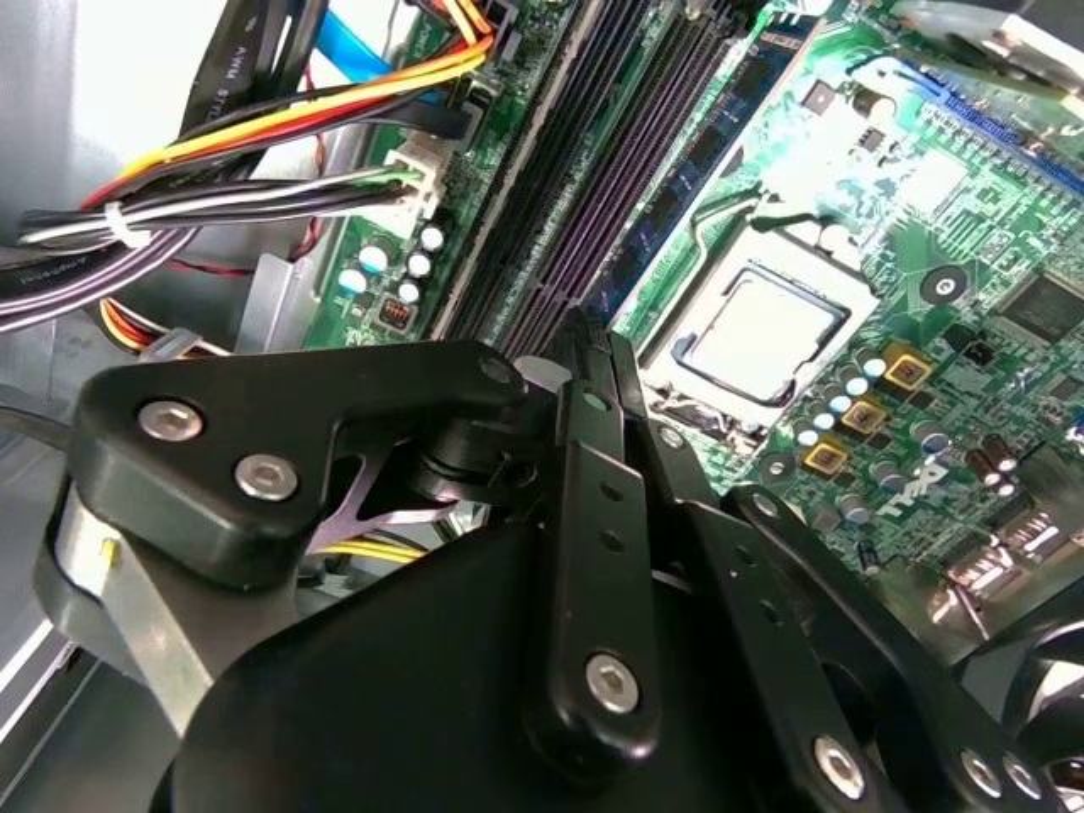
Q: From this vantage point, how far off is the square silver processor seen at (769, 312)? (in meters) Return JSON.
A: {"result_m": 0.188}
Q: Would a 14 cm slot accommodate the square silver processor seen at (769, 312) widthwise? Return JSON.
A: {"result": true}
